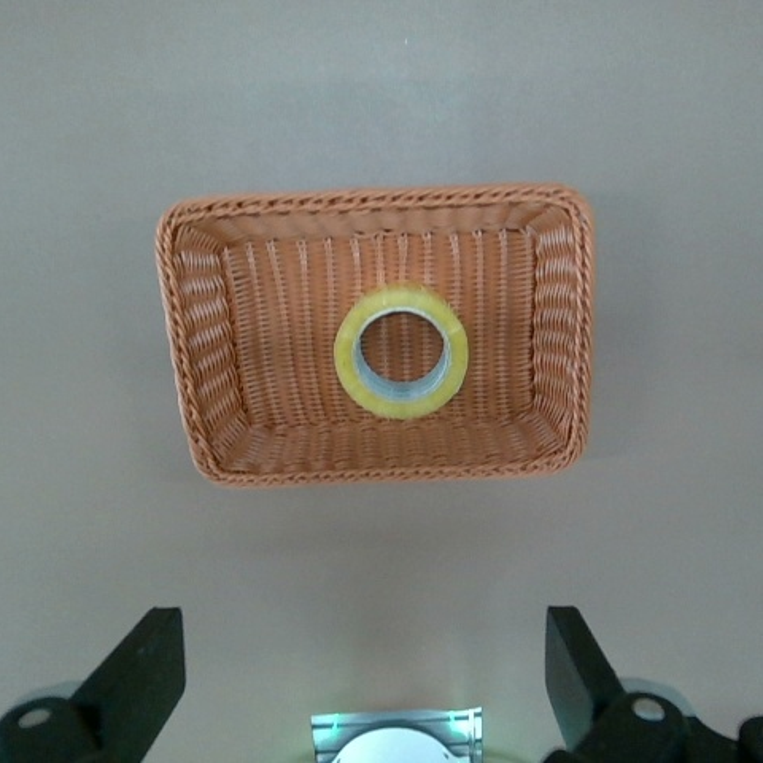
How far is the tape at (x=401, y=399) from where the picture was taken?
Approximately 528 mm
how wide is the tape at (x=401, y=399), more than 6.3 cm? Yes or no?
Yes
